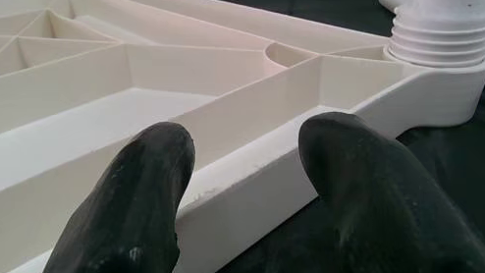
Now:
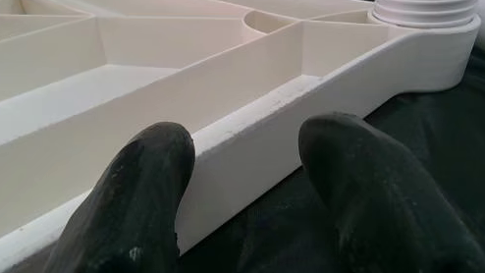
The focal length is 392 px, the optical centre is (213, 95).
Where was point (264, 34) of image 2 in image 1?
[285, 68]
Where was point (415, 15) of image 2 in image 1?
[429, 54]
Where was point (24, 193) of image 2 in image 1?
[65, 214]
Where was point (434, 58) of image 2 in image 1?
[447, 95]
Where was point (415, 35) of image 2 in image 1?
[429, 74]
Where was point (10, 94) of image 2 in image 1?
[43, 115]
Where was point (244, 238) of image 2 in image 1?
[265, 263]
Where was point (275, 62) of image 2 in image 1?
[294, 94]
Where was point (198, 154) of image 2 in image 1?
[228, 186]
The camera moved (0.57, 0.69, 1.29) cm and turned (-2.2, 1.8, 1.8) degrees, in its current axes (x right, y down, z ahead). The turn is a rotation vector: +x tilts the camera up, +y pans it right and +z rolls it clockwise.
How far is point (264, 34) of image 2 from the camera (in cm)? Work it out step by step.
Same point in image 1: (285, 68)
Lens distortion: small
With the camera's turn undone = (285, 68) rotated by (2.2, -1.8, -1.8) degrees = (271, 51)
Parallax in y = 51 - 34 = 17 px
Pixels from centre = 51 - 95 = -44 px
Depth = (focal length × move down - pixels from centre × move ahead) / parallax = (392 × 0.69 - (-44) × 1.29) / 17 = (270.48 - (-56.76)) / 17 = 327.24 / 17 = 19.2 cm
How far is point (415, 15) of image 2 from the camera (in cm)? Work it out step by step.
Same point in image 1: (429, 54)
Lens distortion: small
With the camera's turn undone = (429, 54) rotated by (2.2, -1.8, -1.8) degrees = (413, 33)
Parallax in y = 33 - 15 = 18 px
Pixels from centre = 33 - 95 = -62 px
Depth = (focal length × move down - pixels from centre × move ahead) / parallax = (392 × 0.69 - (-62) × 1.29) / 18 = (270.48 - (-79.98)) / 18 = 350.46 / 18 = 19.5 cm
